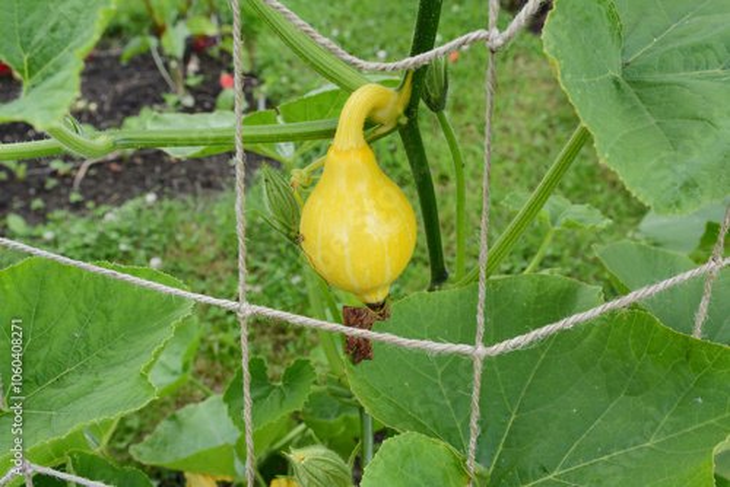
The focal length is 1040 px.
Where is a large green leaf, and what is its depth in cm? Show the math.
Pixel: (194, 441)
Endpoints: (130, 448), (240, 435)
Apparent span = √((240 - 130)² + (448 - 435)²) = 111 px
True span ≈ 7.3 cm
Depth = focal length · true span / apparent span = 1040 · 7.3 / 111 = 68.4 cm
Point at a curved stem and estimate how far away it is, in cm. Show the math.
Pixel: (459, 191)
Endpoints: (443, 111), (463, 276)
Apparent span = √((463 - 443)² + (276 - 111)²) = 166 px
True span ≈ 8.1 cm
Depth = focal length · true span / apparent span = 1040 · 8.1 / 166 = 50.7 cm
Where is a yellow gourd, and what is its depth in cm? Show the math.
Pixel: (358, 206)
Endpoints: (355, 293), (367, 86)
Apparent span = √((367 - 355)² + (293 - 86)²) = 207 px
True span ≈ 8.7 cm
Depth = focal length · true span / apparent span = 1040 · 8.7 / 207 = 43.7 cm
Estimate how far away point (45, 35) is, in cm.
39.3
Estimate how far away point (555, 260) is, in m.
0.907
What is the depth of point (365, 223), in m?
0.431
